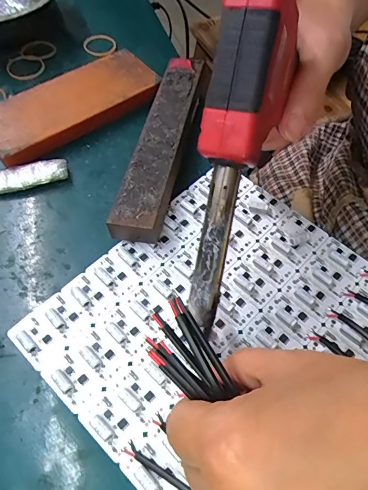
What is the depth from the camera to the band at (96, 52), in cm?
38.1
